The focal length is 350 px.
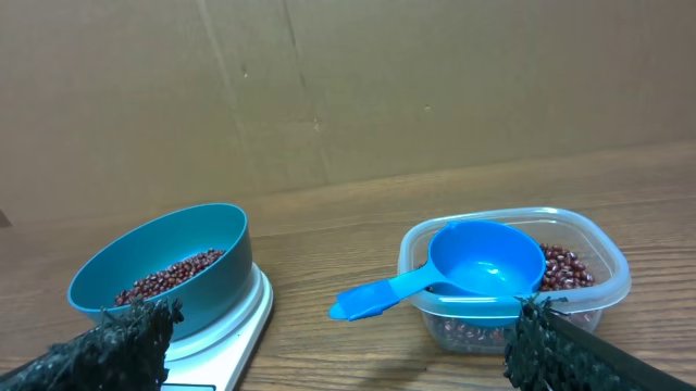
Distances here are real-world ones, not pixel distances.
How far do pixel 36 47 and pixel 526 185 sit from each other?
86.6 centimetres

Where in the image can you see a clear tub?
(609, 285)

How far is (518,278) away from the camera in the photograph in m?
0.292

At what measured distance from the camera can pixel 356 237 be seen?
480 millimetres

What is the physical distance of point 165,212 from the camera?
717mm

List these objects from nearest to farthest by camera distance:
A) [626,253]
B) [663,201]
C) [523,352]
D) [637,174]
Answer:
1. [523,352]
2. [626,253]
3. [663,201]
4. [637,174]

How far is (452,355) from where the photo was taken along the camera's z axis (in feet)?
0.940

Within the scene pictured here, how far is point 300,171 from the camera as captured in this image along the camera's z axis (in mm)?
658

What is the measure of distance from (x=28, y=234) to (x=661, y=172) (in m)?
1.167

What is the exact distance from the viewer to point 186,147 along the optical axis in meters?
0.674

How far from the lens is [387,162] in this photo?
62.3cm

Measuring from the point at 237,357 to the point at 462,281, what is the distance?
0.207m

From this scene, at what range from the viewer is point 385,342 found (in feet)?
1.028

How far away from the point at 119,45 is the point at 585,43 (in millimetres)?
741

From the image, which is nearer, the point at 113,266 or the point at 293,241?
the point at 113,266

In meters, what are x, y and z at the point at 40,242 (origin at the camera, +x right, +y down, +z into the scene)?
(-0.621, 0.100, 0.713)

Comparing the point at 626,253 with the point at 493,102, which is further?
the point at 493,102

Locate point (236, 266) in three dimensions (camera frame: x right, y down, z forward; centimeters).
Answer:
(-9.9, 6.7, 32.3)
